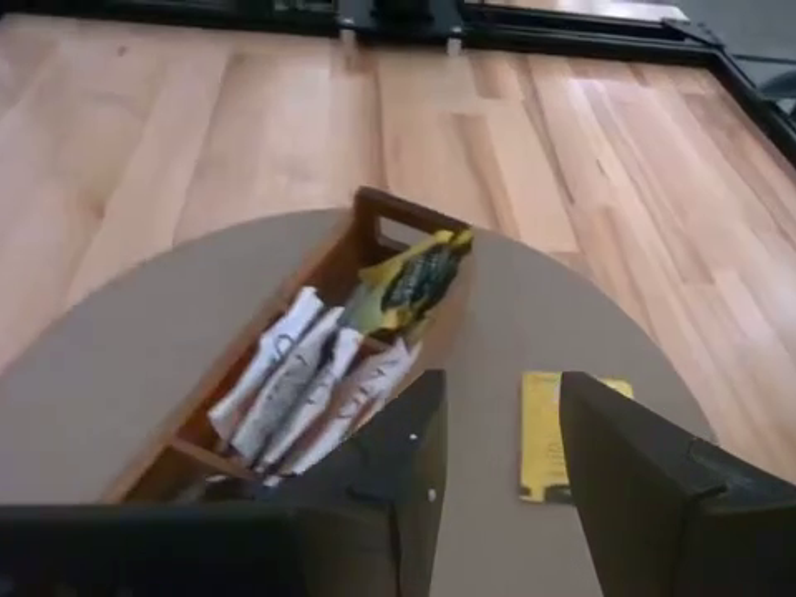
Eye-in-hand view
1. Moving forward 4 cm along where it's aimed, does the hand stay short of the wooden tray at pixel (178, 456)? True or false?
true
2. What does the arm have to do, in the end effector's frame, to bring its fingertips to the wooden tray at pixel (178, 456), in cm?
left: 11.7 cm, down: 7.0 cm, forward: 7.2 cm
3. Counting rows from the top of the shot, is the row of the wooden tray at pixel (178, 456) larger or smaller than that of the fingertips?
larger
